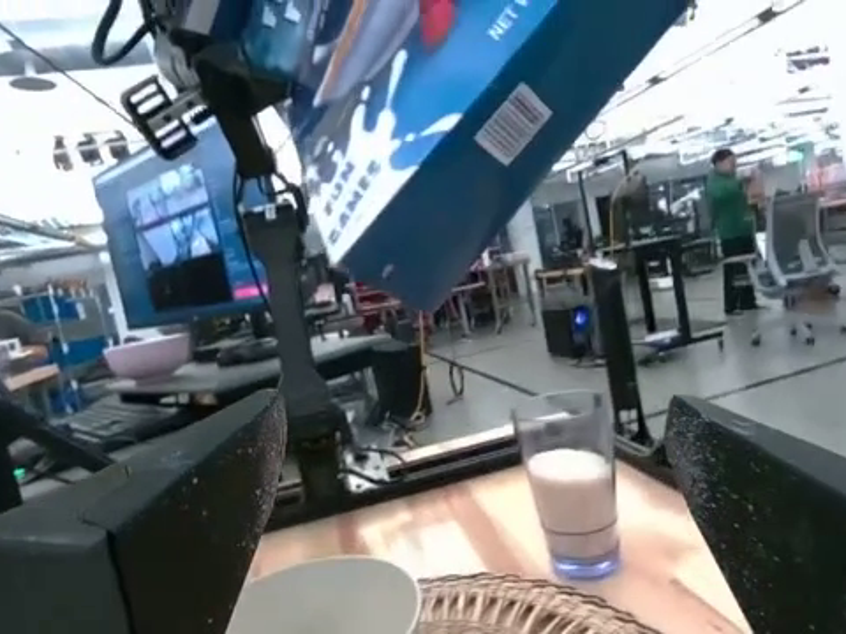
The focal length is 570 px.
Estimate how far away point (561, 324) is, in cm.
512.3
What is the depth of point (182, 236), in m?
1.584
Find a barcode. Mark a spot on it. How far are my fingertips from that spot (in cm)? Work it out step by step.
Where the fingertips would meet: at (482, 419), depth ≈ 10.9 cm
Barcode: at (515, 124), depth ≈ 23.2 cm
Ahead = object depth - fingertip depth = 23.2 - 10.9 = 12.3 cm
Right of the fingertips ≈ 2.5 cm
Down from the fingertips ≈ -9.9 cm
Total distance = sqrt(ahead^2 + right^2 + down^2) = sqrt(12.3^2 + 2.5^2 + (-9.9)^2) = 16.0 cm
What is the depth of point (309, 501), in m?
0.742
